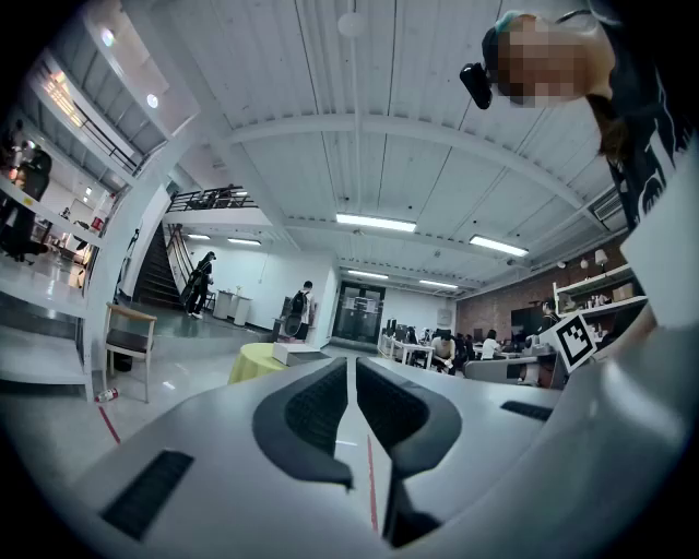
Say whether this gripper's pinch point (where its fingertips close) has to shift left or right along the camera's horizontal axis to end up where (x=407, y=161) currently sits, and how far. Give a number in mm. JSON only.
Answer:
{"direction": "right", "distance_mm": 707}

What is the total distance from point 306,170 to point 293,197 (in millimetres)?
740

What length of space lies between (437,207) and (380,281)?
3136 millimetres

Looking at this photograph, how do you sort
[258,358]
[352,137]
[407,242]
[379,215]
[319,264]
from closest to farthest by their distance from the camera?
[258,358] → [352,137] → [379,215] → [407,242] → [319,264]

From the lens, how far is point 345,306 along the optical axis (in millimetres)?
5276

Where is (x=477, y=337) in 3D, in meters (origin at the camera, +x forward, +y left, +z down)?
(4.002, -3.782, 1.762)

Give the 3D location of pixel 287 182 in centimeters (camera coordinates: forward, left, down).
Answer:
(241.0, 101.9, -158.0)

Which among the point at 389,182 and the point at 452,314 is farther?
the point at 452,314

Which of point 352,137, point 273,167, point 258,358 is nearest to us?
point 258,358

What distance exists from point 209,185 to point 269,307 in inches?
229.54

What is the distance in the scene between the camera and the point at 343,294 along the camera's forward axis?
539.3cm

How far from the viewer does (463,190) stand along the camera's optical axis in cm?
187.5

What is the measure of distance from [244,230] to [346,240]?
3174 mm

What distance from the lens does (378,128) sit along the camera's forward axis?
125.2cm

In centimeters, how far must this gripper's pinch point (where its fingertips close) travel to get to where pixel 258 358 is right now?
87.2

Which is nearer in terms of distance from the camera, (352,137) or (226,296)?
(352,137)

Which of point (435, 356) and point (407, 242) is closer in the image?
point (435, 356)

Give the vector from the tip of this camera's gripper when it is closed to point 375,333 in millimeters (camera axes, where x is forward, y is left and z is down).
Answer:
(4873, -791, 1678)

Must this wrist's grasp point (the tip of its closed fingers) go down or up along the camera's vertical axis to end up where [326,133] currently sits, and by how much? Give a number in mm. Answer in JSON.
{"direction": "up", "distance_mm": 1725}

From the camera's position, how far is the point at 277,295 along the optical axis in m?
4.238

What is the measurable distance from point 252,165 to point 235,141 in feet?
2.010

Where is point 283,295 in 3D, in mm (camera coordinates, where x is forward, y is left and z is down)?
(4233, 1773, 455)

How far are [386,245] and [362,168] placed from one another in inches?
85.78

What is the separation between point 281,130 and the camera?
1.369m

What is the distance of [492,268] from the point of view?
3700 millimetres

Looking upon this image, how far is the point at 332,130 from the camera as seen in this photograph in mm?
1337

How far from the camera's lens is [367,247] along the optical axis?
4195 mm
